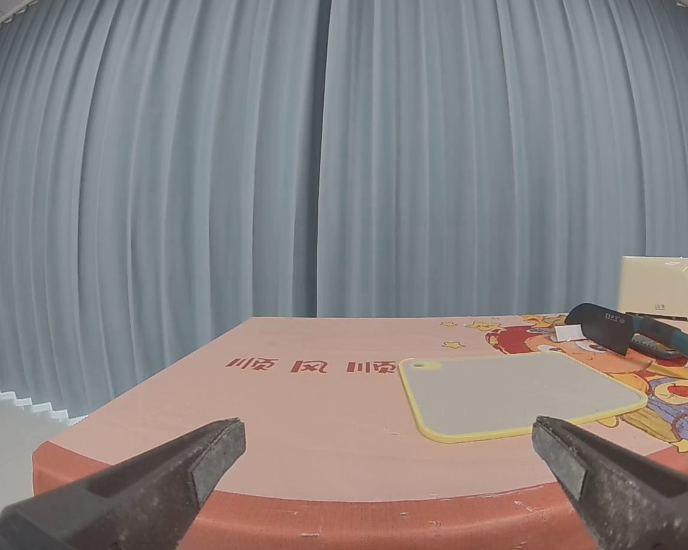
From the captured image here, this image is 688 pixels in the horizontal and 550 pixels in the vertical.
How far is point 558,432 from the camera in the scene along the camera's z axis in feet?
0.244

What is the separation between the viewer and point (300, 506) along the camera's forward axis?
0.162 metres

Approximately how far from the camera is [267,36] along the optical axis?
114.5cm

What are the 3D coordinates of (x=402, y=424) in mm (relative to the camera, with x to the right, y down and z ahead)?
(50, 134, 255)

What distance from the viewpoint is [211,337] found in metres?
1.258

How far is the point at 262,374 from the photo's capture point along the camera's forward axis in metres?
0.381

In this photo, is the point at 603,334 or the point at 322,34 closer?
the point at 603,334

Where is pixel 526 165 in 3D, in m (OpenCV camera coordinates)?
(0.765, -0.471, 1.136)

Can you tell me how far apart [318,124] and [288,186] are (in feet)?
0.913

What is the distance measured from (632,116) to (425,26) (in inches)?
45.20

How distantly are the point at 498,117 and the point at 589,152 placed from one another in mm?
487

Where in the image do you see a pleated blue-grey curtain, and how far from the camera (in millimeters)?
(341, 115), 1160 millimeters

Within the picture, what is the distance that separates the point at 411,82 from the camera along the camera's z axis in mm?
1141

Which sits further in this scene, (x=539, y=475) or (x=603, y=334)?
(x=603, y=334)

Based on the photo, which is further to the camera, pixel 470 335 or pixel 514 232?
pixel 514 232

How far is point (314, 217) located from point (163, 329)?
841 millimetres

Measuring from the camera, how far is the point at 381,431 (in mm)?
247

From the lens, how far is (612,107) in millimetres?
1073
